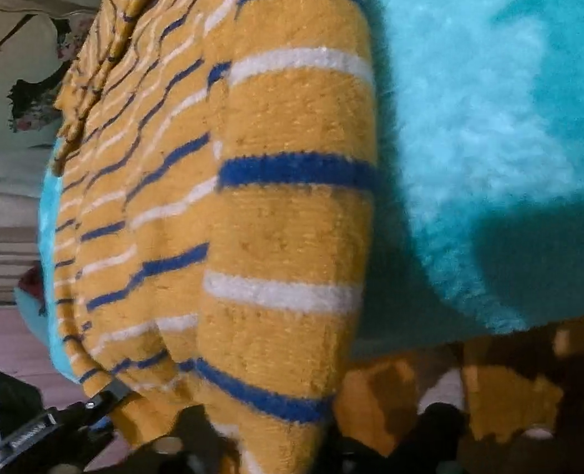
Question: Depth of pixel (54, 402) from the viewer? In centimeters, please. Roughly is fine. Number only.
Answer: 135

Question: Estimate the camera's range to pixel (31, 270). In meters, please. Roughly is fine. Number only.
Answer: 1.14

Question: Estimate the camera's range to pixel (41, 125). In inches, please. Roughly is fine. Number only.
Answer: 20

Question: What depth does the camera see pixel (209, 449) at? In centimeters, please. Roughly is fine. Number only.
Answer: 7

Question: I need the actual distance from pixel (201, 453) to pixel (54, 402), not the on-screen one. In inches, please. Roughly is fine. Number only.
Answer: 77

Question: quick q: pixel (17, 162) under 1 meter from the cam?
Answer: Yes.

